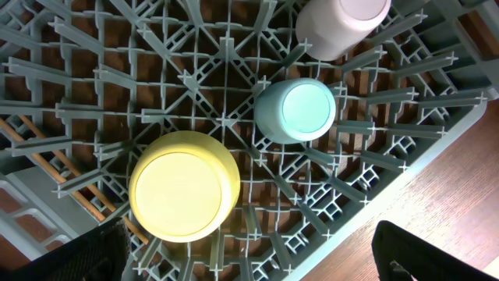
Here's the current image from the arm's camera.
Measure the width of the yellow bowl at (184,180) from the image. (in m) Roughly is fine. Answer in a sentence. The yellow bowl at (184,180) measures 0.10 m across.
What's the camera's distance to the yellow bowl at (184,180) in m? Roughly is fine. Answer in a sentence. From the viewpoint of this photo, the yellow bowl at (184,180) is 0.24 m away.
